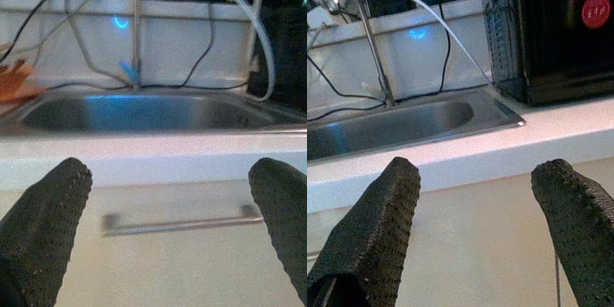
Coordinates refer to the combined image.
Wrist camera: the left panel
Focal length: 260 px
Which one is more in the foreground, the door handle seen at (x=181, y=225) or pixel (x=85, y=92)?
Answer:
the door handle seen at (x=181, y=225)
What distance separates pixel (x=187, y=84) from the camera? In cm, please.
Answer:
80.6cm
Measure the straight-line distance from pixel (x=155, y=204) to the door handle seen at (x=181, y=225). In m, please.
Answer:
0.043m
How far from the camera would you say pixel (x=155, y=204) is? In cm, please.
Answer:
31.6cm
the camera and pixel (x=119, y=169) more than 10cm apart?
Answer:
yep
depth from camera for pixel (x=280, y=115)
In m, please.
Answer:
0.499m
